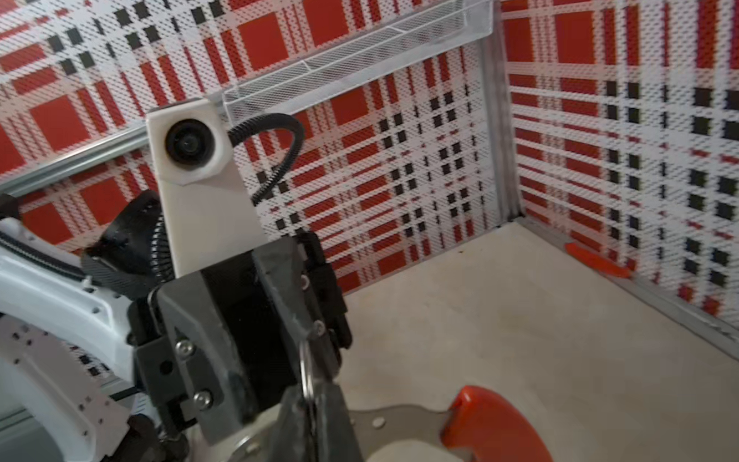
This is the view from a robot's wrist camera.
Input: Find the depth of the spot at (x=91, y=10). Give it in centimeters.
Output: 49.5 centimeters
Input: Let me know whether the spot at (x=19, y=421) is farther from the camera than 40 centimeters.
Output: yes
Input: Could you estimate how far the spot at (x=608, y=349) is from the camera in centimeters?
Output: 57.0 centimeters
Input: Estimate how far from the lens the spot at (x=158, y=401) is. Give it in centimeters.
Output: 16.4 centimeters
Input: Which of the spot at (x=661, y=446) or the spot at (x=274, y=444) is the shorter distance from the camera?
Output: the spot at (x=274, y=444)
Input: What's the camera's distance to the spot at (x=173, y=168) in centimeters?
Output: 15.8 centimeters
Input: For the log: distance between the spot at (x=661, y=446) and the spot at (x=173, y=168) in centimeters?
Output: 55.5 centimeters
